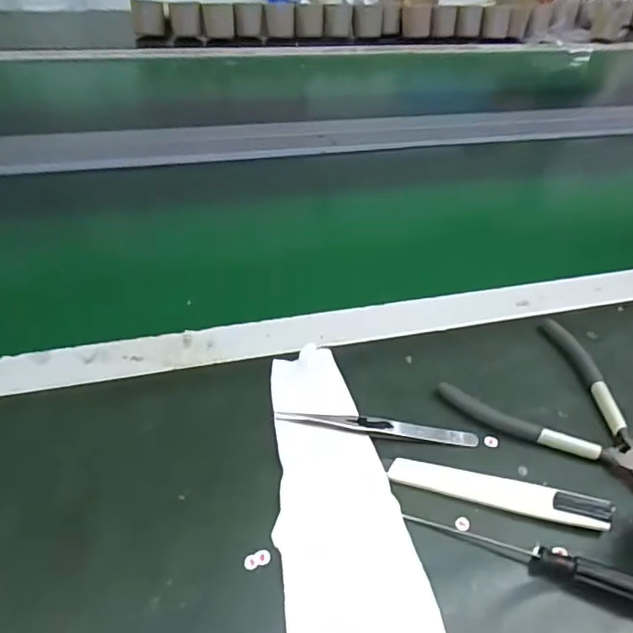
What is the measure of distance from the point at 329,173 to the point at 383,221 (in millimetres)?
133

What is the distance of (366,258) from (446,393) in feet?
2.185

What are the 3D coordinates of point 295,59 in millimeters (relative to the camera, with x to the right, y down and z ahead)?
(-38, -478, 991)

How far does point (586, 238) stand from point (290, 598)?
2.891ft

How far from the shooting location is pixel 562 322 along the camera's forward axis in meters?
0.436

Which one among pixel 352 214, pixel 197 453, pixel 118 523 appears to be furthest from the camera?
pixel 352 214

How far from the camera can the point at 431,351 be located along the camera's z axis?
402 millimetres

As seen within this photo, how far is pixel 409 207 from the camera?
39.17 inches

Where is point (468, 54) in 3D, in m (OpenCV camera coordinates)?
(0.296, -0.509, 1.036)

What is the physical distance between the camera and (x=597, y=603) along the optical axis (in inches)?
11.06

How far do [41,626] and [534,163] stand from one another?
93.9 cm

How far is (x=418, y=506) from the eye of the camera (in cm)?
30.8

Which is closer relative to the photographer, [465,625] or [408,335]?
[465,625]

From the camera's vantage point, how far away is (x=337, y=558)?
28.5 centimetres

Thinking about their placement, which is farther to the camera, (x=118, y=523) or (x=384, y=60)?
(x=384, y=60)

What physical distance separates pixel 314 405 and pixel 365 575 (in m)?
0.111

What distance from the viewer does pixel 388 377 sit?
1.246 feet

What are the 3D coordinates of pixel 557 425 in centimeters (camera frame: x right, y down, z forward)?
(16.3, 7.4, 36.1)

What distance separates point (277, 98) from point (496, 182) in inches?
17.55

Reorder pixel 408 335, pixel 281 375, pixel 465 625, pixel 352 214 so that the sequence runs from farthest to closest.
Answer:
1. pixel 352 214
2. pixel 408 335
3. pixel 281 375
4. pixel 465 625

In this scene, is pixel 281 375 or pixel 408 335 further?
pixel 408 335

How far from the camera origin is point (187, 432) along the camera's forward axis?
34.2cm

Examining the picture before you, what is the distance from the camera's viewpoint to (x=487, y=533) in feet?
0.999
